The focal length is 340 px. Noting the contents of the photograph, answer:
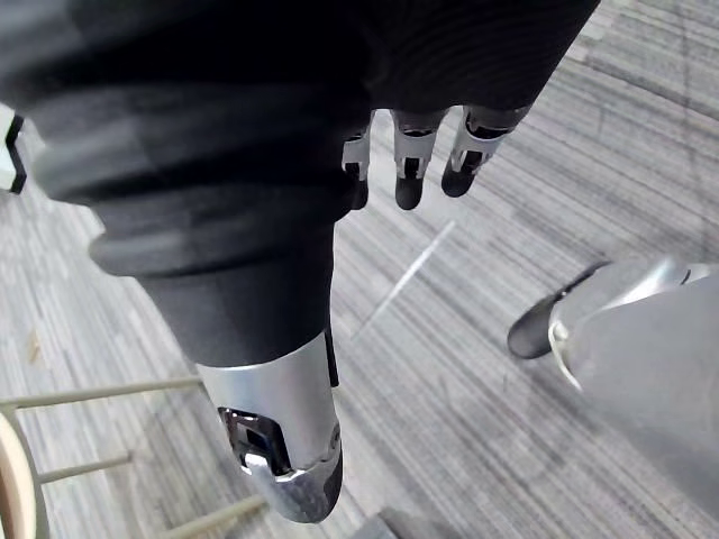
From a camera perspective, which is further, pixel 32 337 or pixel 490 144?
pixel 32 337

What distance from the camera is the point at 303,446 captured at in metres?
0.065

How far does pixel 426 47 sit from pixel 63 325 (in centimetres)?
171.1

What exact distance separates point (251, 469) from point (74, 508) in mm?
1576

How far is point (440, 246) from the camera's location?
2.092 ft

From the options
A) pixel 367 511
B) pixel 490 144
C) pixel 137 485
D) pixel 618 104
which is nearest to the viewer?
pixel 490 144

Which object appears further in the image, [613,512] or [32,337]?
[32,337]

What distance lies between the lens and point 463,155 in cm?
14.3

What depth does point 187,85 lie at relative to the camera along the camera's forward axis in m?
0.040

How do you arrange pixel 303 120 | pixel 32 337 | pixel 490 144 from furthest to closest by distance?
pixel 32 337 > pixel 490 144 > pixel 303 120

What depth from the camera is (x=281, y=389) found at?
0.060 meters

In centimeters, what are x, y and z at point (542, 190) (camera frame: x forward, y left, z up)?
(56.8, -31.6, 15.0)

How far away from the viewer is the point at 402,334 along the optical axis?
2.132ft

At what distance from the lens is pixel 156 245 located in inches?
1.76

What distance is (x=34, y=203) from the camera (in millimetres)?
1616

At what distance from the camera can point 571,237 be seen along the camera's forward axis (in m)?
0.538

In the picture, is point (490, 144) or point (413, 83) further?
point (490, 144)

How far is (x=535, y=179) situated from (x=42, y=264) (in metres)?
1.901

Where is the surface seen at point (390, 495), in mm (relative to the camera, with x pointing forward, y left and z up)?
(616, -71, -387)

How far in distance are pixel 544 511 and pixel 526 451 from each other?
3.26 inches

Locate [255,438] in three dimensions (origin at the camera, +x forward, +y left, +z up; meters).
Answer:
(0.061, 0.017, -0.028)

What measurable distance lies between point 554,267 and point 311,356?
1.914ft

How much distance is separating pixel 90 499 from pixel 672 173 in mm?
1664
